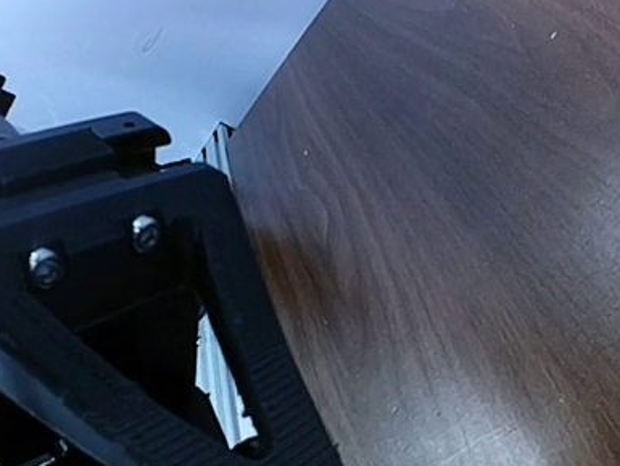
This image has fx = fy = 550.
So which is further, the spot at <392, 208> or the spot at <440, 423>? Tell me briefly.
It's the spot at <392, 208>.

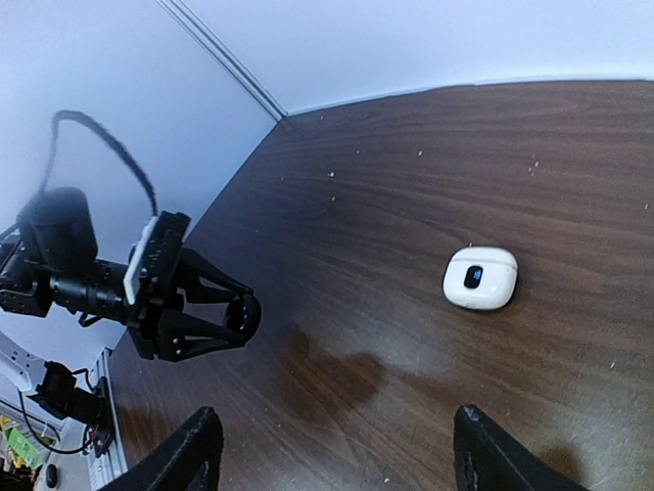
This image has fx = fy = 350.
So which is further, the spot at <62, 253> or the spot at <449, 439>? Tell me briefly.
It's the spot at <62, 253>.

